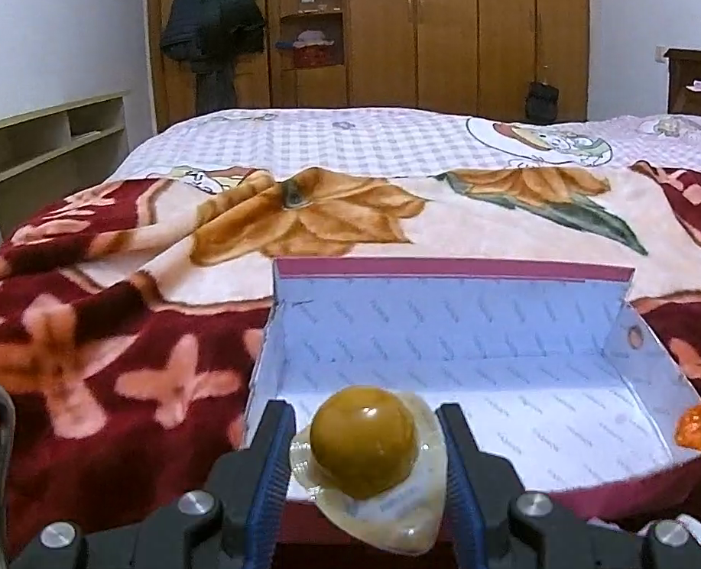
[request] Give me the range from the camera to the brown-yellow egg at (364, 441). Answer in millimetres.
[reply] Approximately 98 mm.
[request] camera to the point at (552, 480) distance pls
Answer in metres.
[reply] Approximately 0.253 m.
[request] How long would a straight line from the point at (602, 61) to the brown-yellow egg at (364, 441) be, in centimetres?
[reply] Approximately 317.9 cm.
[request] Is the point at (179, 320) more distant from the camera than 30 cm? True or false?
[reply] True.
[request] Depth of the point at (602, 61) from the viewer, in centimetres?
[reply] Approximately 242.4 cm.
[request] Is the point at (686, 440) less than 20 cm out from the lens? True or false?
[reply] True.
